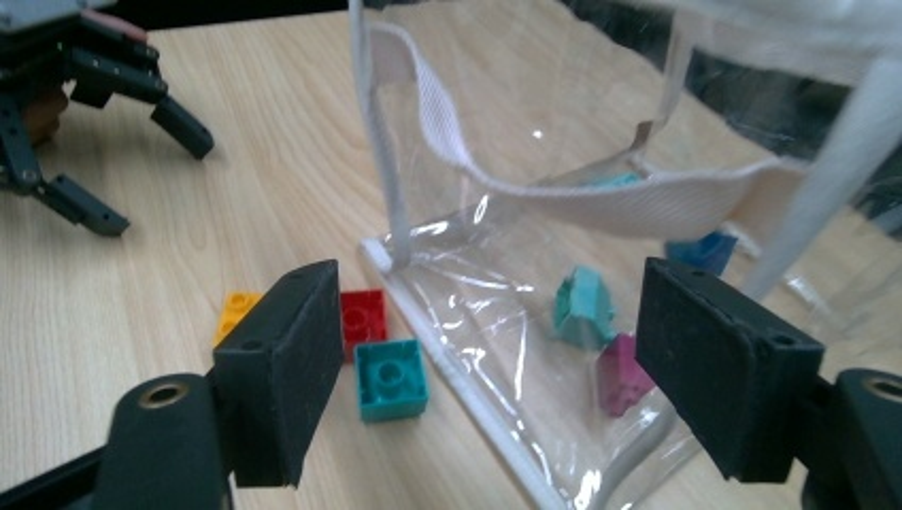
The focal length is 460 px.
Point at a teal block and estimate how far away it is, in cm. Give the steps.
Pixel: (392, 389)
Endpoints: (387, 344), (395, 417)
Size in pixels = sqrt((395 - 387)^2 + (417 - 344)^2) = 73 px
True size: about 3.5 cm
Distance = focal length * true size / size in pixels = 460 * 3.5 / 73 = 22.1 cm
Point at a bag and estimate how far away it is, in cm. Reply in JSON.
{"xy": [581, 134], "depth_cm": 39.7}
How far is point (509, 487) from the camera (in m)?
0.21
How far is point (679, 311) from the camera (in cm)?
8.6
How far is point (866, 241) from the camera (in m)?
0.36
